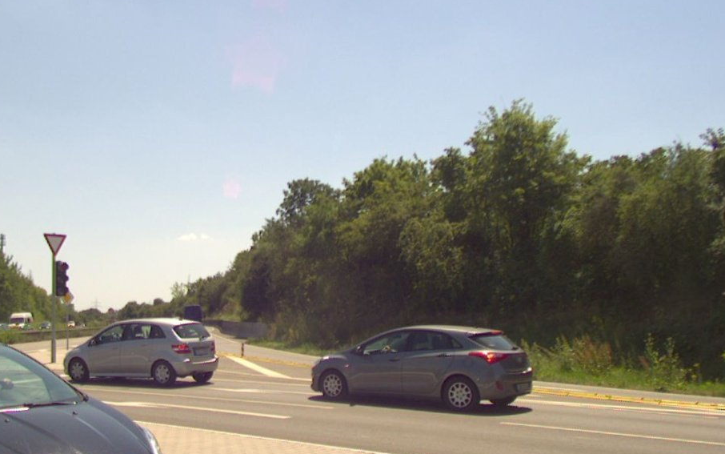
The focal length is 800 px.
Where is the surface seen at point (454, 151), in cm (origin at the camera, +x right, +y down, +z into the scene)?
(399, -322, 3866)

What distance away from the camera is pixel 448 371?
14323mm

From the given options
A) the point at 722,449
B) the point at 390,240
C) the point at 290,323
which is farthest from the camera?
the point at 290,323

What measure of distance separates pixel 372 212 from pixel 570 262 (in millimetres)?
10323

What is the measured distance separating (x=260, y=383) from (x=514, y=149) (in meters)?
20.3

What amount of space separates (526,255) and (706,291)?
7.91 meters

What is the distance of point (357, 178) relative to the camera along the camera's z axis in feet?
154

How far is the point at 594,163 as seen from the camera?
3437cm

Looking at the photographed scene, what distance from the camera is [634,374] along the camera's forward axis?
83.6 feet

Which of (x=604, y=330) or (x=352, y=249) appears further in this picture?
(x=352, y=249)

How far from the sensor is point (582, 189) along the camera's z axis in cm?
3464

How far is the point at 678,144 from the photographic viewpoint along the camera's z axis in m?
33.5

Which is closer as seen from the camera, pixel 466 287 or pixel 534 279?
pixel 534 279

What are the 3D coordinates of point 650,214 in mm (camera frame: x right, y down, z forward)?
(9135, -271, 28690)

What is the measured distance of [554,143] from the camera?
36.9 meters

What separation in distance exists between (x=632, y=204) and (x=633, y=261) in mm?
1843

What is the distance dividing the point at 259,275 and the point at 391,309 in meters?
17.4

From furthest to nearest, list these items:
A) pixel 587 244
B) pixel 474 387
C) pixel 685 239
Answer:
pixel 587 244
pixel 685 239
pixel 474 387

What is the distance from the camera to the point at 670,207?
29.0 metres

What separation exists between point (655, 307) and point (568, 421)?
19.0 meters

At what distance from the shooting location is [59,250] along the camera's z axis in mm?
24949

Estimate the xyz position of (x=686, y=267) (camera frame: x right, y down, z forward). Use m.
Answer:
(10.37, 1.45, 29.05)

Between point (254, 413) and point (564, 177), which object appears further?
point (564, 177)
